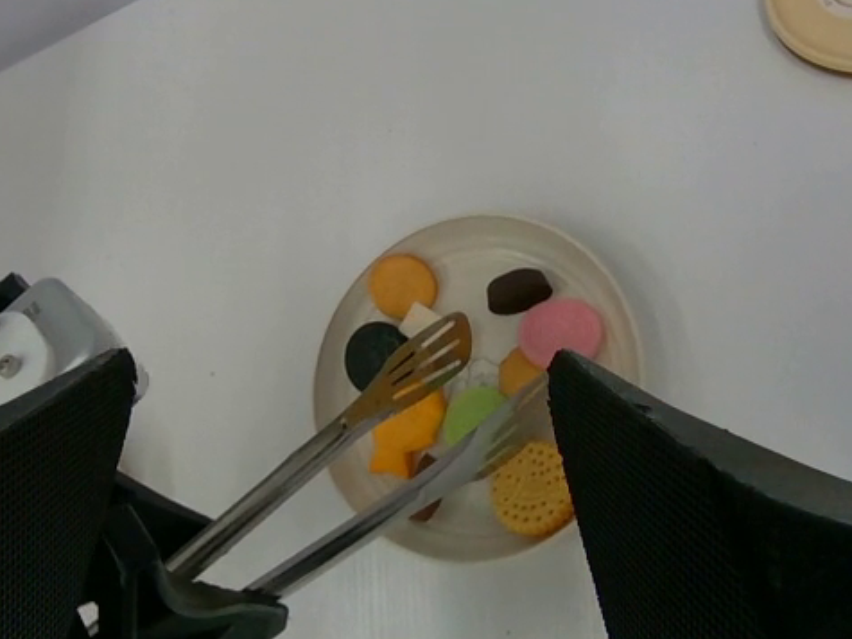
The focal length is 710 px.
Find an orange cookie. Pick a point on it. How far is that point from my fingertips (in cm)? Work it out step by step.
Where the fingertips would meet: at (335, 358), depth ≈ 14.9 cm
Orange cookie: at (402, 282), depth ≈ 43.6 cm
Ahead = object depth - fingertip depth = 43.6 - 14.9 = 28.7 cm
Right of the fingertips ≈ 3.4 cm
Down from the fingertips ≈ -0.8 cm
Total distance = √(ahead² + right² + down²) = √(28.7² + 3.4² + (-0.8)²) = 28.9 cm
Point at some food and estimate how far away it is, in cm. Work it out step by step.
Location: (530, 498)
Edge pixels: (519, 450), (540, 536)
Apparent span = √((540 - 519)² + (536 - 450)²) = 89 px
Real span ≈ 4.4 cm
Distance from the camera = focal length · real span / apparent span = 710 · 4.4 / 89 = 35.1 cm
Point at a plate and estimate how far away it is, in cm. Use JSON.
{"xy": [479, 248], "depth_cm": 42.9}
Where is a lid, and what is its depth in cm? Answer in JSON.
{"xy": [845, 4], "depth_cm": 36.5}
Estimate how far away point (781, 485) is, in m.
0.079
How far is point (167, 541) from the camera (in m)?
0.290
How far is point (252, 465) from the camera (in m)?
0.476
